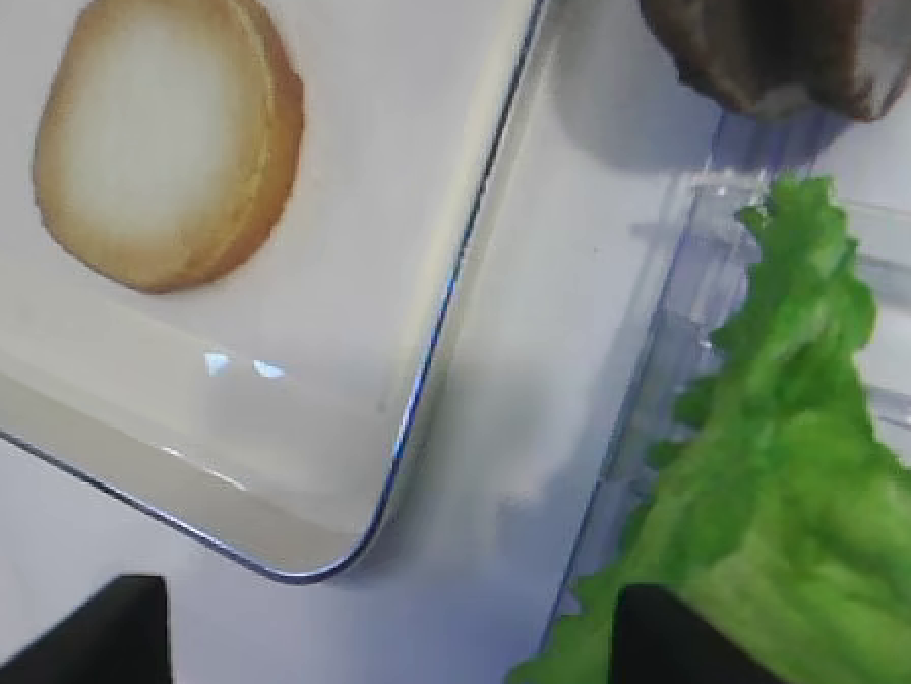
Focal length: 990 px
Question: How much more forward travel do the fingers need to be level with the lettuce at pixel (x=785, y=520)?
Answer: 1.2 inches.

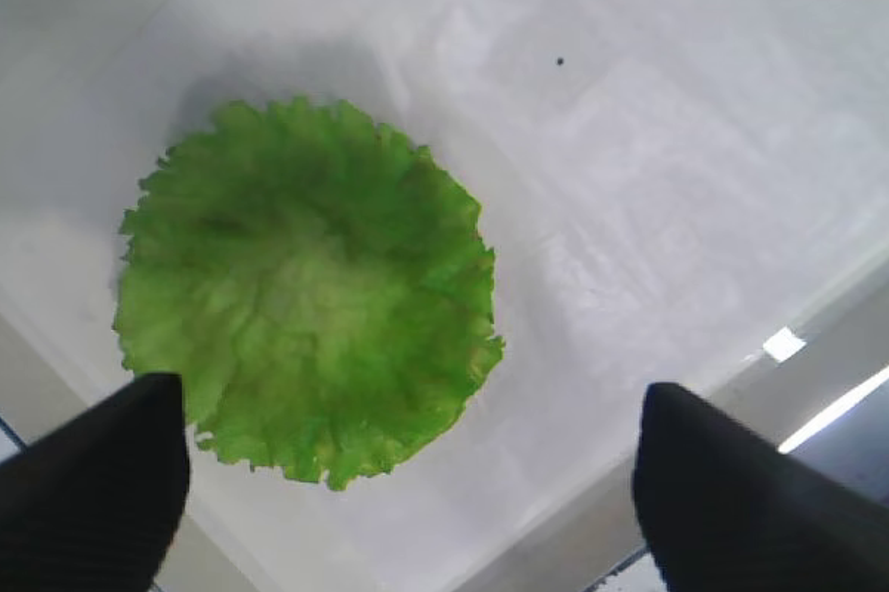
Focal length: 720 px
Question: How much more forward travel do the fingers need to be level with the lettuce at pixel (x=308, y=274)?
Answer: 3.8 inches.

